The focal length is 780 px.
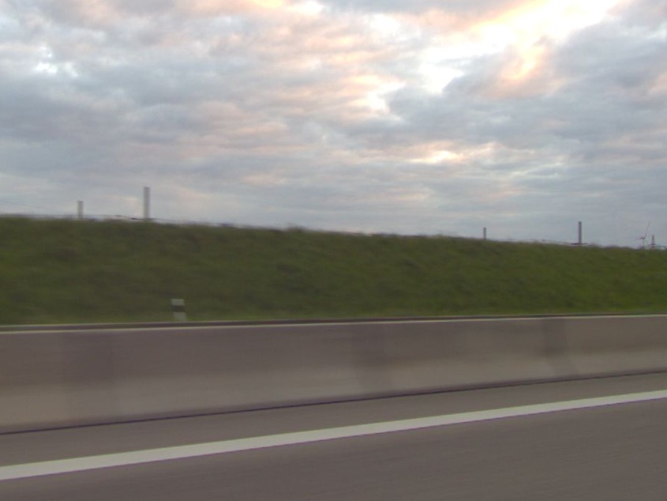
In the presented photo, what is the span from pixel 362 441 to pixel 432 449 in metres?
0.59

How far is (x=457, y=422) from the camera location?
8042mm

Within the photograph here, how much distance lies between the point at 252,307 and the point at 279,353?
2580 centimetres

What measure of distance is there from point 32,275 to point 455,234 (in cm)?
2972

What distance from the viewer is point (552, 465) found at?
6528 millimetres

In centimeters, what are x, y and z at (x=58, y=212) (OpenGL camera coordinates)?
(-1259, 169, -3411)

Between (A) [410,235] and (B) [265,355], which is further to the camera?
(A) [410,235]

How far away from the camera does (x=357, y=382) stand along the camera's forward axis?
8866mm

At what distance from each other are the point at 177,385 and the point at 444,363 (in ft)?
12.6

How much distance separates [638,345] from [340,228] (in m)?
34.0

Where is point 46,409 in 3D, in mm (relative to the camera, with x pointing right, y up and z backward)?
(-2475, -1330, -6394)

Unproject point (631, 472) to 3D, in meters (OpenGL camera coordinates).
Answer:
(2.20, -1.62, -6.45)

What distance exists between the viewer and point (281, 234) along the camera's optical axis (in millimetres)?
41762

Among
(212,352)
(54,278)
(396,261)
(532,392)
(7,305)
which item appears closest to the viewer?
(212,352)

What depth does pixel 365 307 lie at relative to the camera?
126 ft

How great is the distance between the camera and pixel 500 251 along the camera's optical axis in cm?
5243

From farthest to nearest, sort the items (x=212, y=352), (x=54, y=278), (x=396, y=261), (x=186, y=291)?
(x=396, y=261), (x=186, y=291), (x=54, y=278), (x=212, y=352)

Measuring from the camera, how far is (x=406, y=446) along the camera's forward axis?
6823 millimetres

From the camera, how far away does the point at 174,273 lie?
33571mm

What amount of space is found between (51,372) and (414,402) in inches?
166

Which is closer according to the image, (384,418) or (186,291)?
(384,418)

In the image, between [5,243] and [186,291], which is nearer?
[5,243]

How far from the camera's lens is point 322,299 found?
122ft
